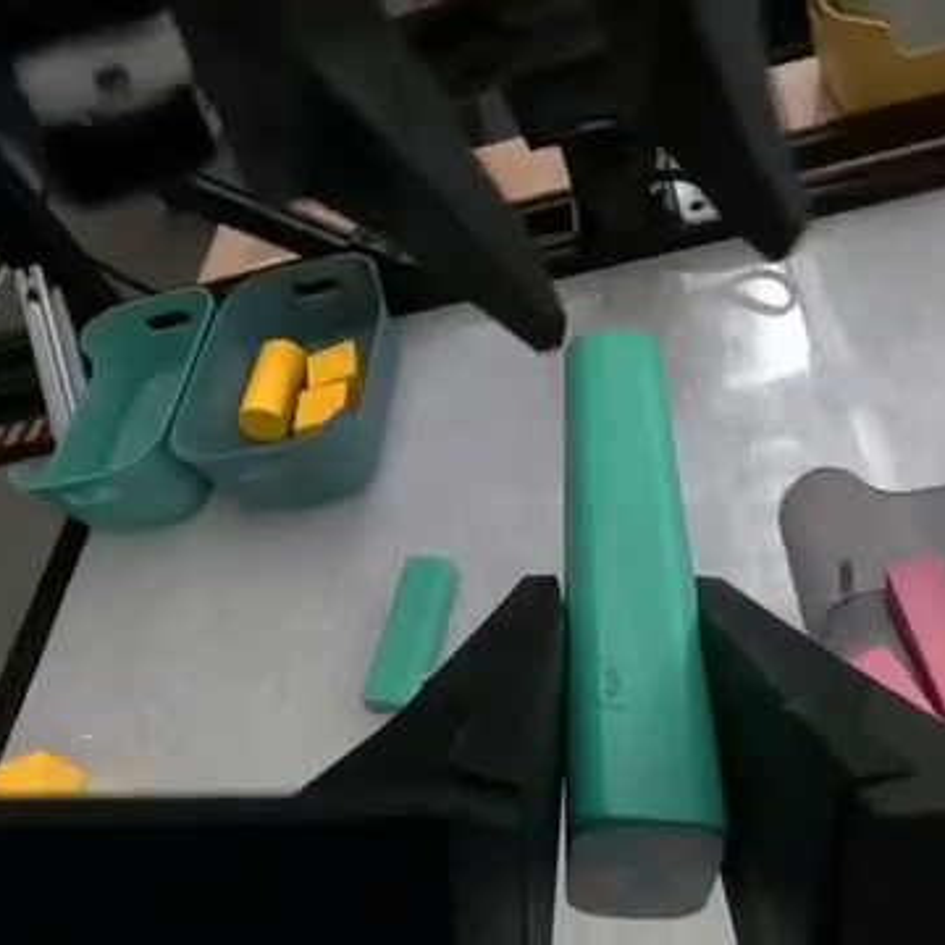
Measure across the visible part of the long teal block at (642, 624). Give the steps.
Physical size ≈ 1.4 cm
Edges: (568, 625), (699, 624)
Size in pixels = √((699 − 568)² + (625 − 624)²) = 131 px
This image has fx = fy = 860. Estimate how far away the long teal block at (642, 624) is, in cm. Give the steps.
Depth = focal length × physical size / size in pixels = 860 × 1.4 / 131 = 9.2 cm
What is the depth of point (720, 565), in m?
0.392
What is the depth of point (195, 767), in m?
0.403
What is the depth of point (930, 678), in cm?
31.3
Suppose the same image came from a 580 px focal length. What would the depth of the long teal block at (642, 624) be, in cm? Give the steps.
Depth = focal length × physical size / size in pixels = 580 × 1.4 / 131 = 6.2 cm
